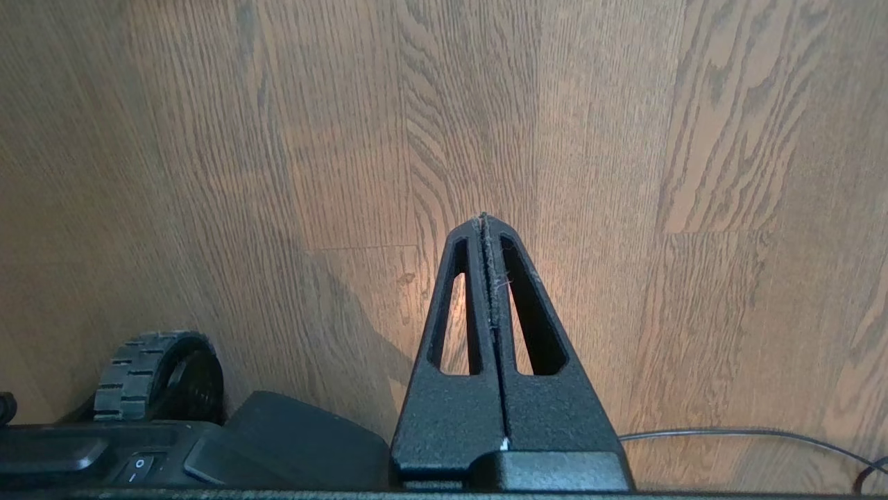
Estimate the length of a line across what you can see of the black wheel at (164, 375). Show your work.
True span ≈ 12.0 cm
Edges: (102, 375), (221, 376)
Span in the image = √((221 - 102)² + (376 - 375)²) = 119 px
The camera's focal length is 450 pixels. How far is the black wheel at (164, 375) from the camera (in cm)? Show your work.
Depth = focal length × true span / span in the image = 450 × 12.0 / 119 = 45.4 cm
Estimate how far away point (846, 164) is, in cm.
43.6
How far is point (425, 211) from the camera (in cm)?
46.4
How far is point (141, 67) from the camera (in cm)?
41.5
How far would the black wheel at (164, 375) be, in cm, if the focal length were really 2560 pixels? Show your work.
Depth = focal length × true span / span in the image = 2560 × 12.0 / 119 = 258.2 cm
